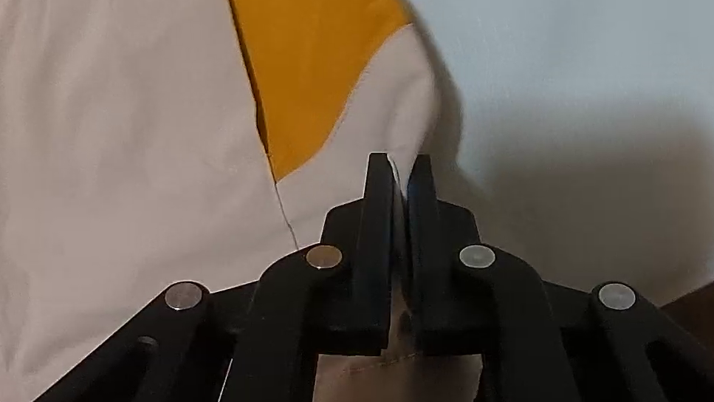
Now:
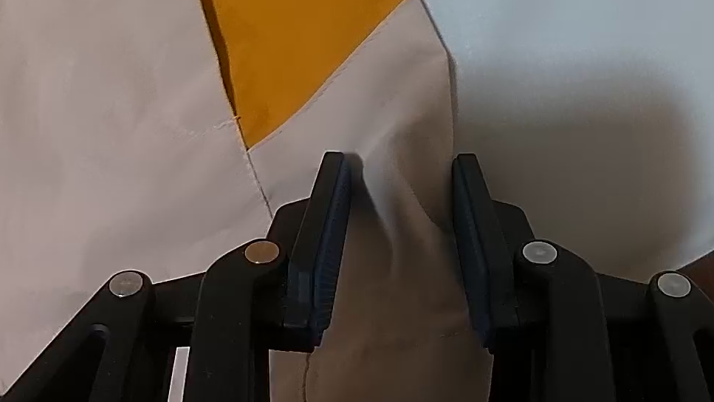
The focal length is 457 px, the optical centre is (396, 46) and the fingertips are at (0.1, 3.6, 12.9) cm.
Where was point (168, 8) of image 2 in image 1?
[212, 57]
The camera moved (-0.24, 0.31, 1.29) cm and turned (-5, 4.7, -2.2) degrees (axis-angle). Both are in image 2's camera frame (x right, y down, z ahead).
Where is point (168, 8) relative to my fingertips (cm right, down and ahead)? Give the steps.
Same point in image 1: (212, 57)
Lens distortion: too large to triangulate
Depth ~ 14.4 cm
Right of the camera ~ -7.9 cm
Down from the camera ~ -1.3 cm
Offset = (right, down, depth) - fingertips = (-7.9, -1.3, 14.4) - (0.1, 3.6, 12.9) = (-8.0, -4.9, 1.5) cm
Would the fingertips close on that exact spot? no
